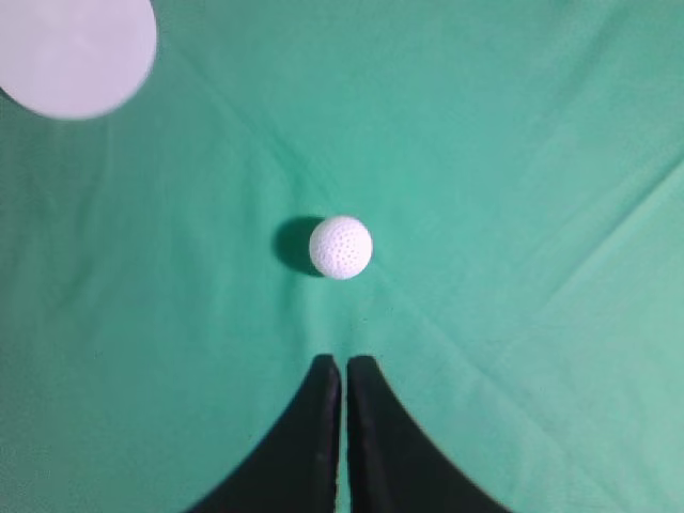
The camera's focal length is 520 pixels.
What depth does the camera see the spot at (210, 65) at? around 37.4 cm
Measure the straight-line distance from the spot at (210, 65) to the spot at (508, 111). around 21.3 cm
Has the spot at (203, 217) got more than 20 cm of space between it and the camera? yes
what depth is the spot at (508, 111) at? around 37.2 cm
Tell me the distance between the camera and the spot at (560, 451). around 34.0 cm
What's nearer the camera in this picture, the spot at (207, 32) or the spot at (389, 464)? the spot at (389, 464)
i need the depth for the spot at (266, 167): around 36.4 cm
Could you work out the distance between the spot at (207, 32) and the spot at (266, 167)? around 10.8 cm
